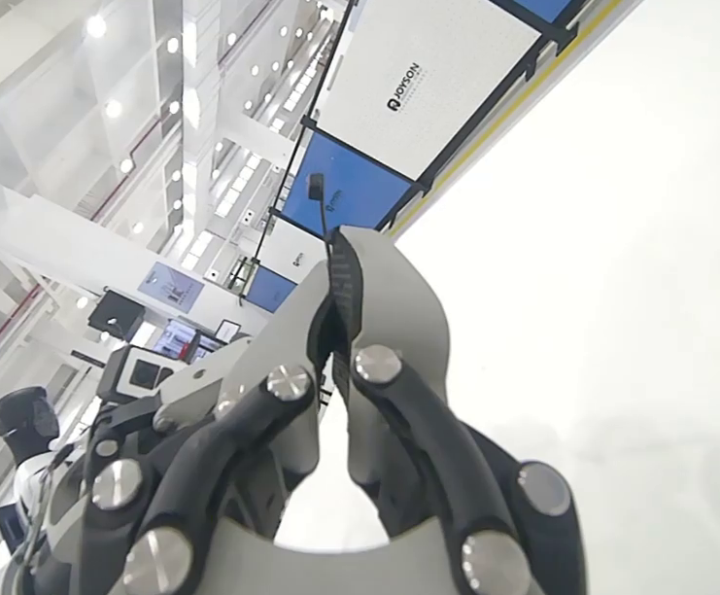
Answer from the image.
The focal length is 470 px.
Measured from the camera, the farther of point column 182, row 61 and point column 280, row 447 is point column 182, row 61.
As the crow flies, point column 280, row 447 to point column 424, row 67 is 2.7 m.
The distance between the lens and point column 111, row 182 is 5.7 m.
From the look of it, point column 10, row 39 is 3.6 m from the camera.
The picture puts point column 424, row 67 at a depth of 2.4 m.
The distance between the lens and point column 21, row 146 is 4.3 m.
